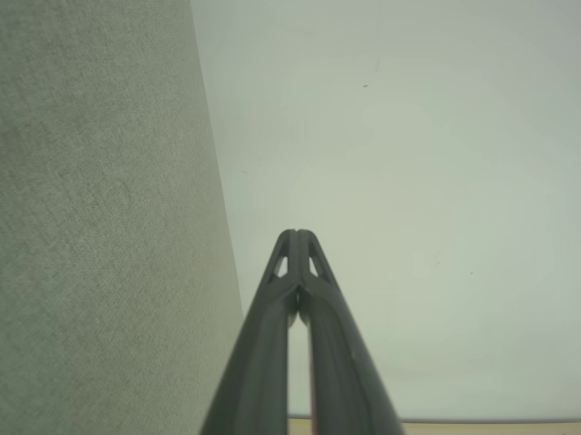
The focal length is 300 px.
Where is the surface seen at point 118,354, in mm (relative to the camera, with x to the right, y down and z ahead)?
(-121, 97, 197)

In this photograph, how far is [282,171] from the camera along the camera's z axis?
55.0 centimetres

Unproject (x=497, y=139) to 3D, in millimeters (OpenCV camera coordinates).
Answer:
(350, -132, 497)

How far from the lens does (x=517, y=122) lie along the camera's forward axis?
0.482 meters

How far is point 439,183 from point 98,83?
532 millimetres

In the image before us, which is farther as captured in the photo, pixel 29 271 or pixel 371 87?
pixel 371 87

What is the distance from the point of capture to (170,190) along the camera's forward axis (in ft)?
0.891

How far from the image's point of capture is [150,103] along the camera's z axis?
0.240m

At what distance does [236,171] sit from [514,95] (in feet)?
1.576

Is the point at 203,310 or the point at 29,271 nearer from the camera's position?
the point at 29,271

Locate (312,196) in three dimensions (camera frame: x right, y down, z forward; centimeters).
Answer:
(4.2, -4.1, 56.9)

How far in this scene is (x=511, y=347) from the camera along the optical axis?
709mm

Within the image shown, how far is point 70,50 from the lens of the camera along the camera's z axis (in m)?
0.156

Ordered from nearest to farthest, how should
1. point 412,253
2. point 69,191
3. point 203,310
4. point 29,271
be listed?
1. point 29,271
2. point 69,191
3. point 203,310
4. point 412,253

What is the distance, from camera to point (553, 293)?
0.631 m

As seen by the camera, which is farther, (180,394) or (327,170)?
(327,170)

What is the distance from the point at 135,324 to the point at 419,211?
1.699ft

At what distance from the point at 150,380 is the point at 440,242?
566 mm

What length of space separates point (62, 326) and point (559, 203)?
744mm

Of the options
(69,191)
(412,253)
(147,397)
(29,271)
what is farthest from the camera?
(412,253)

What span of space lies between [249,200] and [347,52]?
0.305m

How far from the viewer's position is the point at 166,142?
265 millimetres

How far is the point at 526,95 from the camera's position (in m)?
0.464
